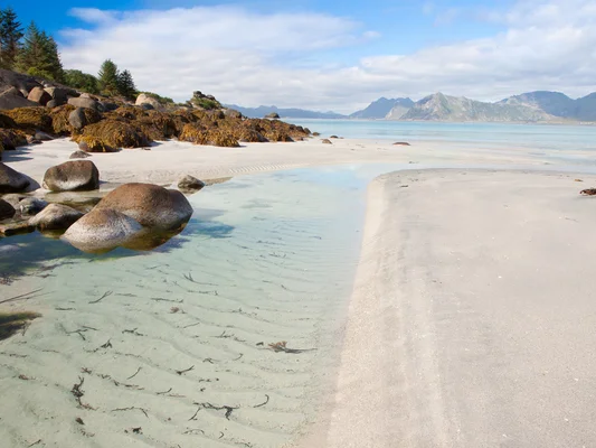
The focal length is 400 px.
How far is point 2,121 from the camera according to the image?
16.3 meters

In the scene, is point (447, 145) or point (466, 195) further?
point (447, 145)

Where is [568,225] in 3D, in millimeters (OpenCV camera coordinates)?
(4056, 24, 5912)

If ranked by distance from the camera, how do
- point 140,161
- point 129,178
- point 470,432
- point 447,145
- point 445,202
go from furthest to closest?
1. point 447,145
2. point 140,161
3. point 129,178
4. point 445,202
5. point 470,432

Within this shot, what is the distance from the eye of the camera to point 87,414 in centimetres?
256

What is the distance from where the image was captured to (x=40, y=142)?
1587 centimetres

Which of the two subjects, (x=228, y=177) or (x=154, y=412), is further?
(x=228, y=177)

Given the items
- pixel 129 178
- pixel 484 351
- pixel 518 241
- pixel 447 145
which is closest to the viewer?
pixel 484 351

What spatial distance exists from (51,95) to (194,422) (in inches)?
1091

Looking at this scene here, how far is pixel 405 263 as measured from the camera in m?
4.88

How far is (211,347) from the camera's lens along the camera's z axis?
336 cm

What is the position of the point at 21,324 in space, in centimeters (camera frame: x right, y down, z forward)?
(-253, 92, 364)

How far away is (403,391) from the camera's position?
2.66 m

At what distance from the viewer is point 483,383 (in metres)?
2.61

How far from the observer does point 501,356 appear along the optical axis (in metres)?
2.88

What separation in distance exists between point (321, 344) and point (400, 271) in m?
1.65

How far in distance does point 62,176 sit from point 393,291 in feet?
28.0

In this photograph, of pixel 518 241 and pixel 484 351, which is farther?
pixel 518 241

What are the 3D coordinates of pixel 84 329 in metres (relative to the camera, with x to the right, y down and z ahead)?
(-1.93, 0.95, 3.59)

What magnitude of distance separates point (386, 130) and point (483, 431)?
5771 centimetres

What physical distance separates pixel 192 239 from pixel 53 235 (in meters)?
2.16

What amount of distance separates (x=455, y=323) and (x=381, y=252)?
2133 millimetres

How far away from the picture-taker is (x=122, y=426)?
2476 mm
